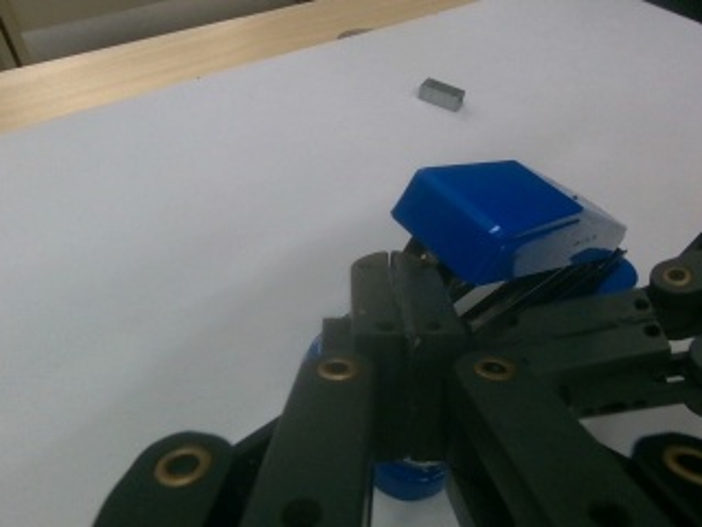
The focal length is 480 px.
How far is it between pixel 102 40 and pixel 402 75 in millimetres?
1290

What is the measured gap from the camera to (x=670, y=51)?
0.354m

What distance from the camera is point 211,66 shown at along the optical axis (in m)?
0.318

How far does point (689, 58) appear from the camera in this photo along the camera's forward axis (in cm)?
35.0

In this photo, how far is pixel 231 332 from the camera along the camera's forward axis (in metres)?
0.163

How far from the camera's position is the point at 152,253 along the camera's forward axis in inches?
7.14

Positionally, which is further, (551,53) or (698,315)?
(551,53)

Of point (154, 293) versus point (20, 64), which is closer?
point (154, 293)

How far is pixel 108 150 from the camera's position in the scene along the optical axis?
217mm

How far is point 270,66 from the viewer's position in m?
0.281

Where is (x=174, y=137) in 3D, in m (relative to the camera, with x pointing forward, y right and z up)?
(0.229, -0.086, 0.061)

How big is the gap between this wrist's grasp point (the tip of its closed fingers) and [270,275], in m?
0.077

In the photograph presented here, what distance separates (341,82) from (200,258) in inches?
5.90

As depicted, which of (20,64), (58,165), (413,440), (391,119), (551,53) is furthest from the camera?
(20,64)

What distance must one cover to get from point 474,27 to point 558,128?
126 mm

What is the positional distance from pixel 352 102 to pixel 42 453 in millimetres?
214

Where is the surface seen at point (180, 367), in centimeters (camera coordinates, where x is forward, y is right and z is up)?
(15.2, -5.5, -3.4)

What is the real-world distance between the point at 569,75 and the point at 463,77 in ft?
0.246

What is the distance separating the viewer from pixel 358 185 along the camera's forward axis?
22.0cm

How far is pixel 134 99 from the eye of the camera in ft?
0.801

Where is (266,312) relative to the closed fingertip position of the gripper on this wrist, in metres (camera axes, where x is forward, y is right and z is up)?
(0.056, -0.038, -0.010)

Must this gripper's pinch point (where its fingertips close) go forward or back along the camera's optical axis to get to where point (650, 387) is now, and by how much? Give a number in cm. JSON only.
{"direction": "back", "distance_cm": 1.7}

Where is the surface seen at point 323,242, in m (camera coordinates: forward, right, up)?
(0.194, -0.011, 0.008)

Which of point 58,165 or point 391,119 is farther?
point 391,119

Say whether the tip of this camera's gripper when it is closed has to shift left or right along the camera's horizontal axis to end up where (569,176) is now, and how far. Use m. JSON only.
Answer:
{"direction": "right", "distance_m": 0.103}

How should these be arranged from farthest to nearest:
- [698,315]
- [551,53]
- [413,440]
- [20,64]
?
[20,64] → [551,53] → [698,315] → [413,440]
